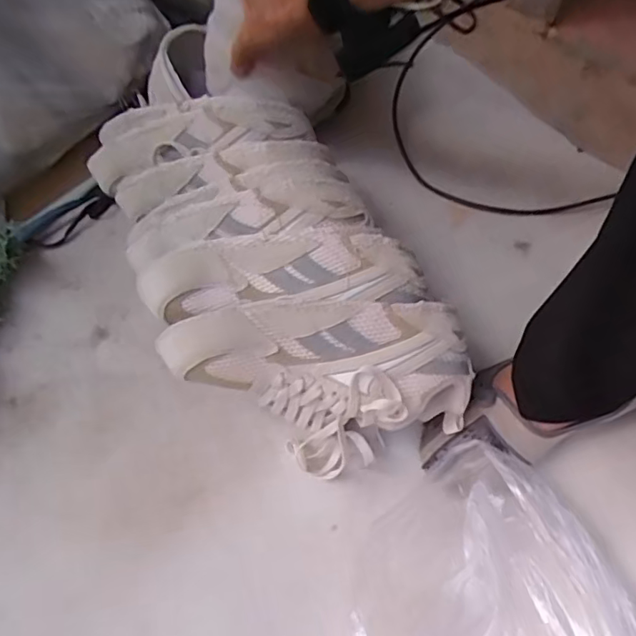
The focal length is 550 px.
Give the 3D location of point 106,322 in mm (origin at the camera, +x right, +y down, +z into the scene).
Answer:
(-210, 5, 549)

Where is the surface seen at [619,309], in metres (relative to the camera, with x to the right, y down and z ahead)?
(0.186, -0.005, 0.340)

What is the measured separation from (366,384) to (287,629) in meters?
0.197

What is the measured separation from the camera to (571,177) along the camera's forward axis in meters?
0.678

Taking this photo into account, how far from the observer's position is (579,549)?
0.380m

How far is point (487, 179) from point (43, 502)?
1.962ft

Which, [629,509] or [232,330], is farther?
[629,509]

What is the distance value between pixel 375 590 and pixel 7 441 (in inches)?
13.51

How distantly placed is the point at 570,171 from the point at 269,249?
447 millimetres

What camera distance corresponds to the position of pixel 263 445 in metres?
0.480

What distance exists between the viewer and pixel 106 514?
18.32 inches

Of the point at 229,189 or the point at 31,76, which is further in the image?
the point at 31,76

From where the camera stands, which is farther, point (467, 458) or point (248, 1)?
point (248, 1)

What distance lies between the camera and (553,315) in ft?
1.218

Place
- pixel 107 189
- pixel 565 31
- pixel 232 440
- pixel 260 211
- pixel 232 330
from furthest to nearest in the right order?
pixel 565 31, pixel 107 189, pixel 232 440, pixel 260 211, pixel 232 330

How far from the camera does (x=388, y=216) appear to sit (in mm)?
620

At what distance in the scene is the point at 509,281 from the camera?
576mm

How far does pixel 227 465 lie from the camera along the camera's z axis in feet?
1.563

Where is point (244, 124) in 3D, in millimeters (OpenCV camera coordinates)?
(-64, -170, 485)

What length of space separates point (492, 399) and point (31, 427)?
1.332 ft

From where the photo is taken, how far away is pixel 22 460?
0.485 m

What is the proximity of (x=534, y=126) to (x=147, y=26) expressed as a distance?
0.483 metres

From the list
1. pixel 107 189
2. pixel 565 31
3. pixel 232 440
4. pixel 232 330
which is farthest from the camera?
pixel 565 31
